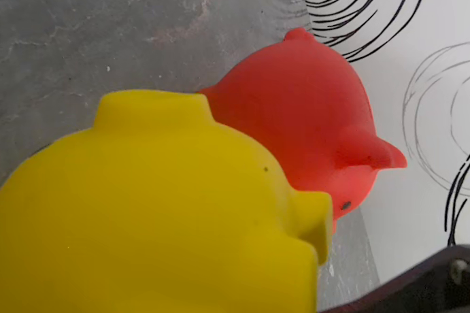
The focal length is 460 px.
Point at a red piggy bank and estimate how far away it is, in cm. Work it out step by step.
Location: (292, 96)
Edge pixels: (250, 55), (369, 191)
Span in pixels = sqrt((369 - 250)^2 + (191 - 55)^2) = 181 px
True span: about 10.4 cm
Distance from the camera = focal length * true span / span in pixels = 460 * 10.4 / 181 = 26.4 cm
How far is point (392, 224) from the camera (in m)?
0.691
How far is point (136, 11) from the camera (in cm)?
27.2
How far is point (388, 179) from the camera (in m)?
0.688
